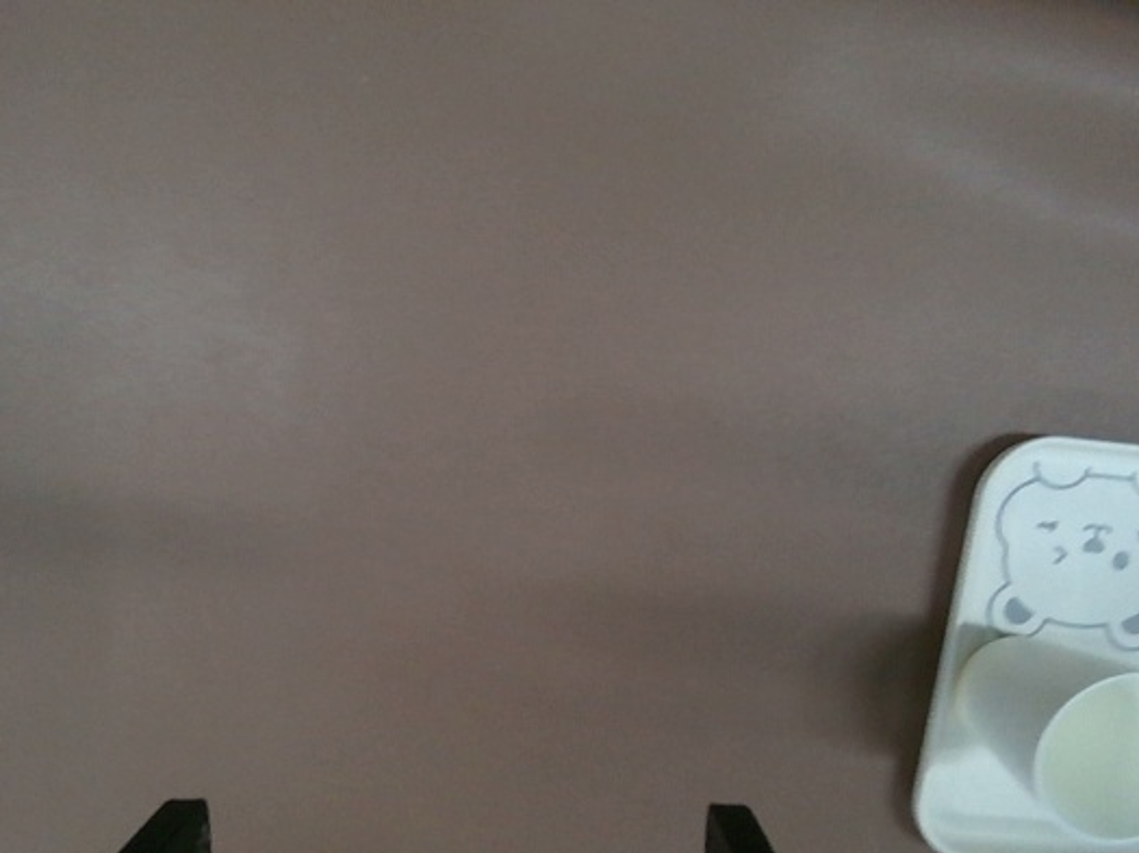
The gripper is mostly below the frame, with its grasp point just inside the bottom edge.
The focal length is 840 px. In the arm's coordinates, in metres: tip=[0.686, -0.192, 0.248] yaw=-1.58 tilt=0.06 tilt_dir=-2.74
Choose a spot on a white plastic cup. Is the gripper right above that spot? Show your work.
White plastic cup: pixel (1103, 786)
Going straight down, the gripper lands at: (476, 582)
Error right in the picture: about 0.265 m
Error up in the picture: about -0.078 m
Picture right, in the arm's axes = (cos(yaw), sin(yaw)) = (cos(-1.58), sin(-1.58)) = (-0.009, -1.000)
Picture up, in the arm's axes = (-sin(yaw), cos(yaw)) = (1.000, -0.009)
Move = error right * picture right + error up * picture up = 0.265 * (-0.009, -1.000) + (-0.078) * (1.000, -0.009) = (-0.080, -0.264) m
Target = tip + move = (0.686, -0.192) + (-0.080, -0.264) = (0.606, -0.456) m
Length of the move = sqrt((-0.080)^2 + (-0.264)^2) = 0.276 m
Lined up (within 0.02 m)? 0.276 >= 0.02, so no
